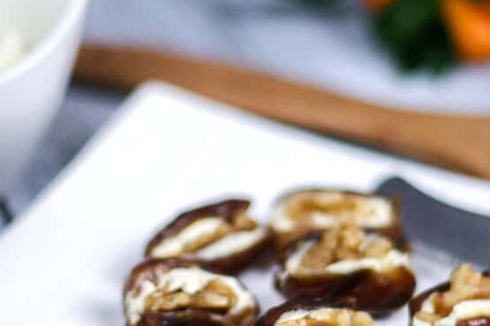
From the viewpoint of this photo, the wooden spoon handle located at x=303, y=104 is 69.3 cm away.
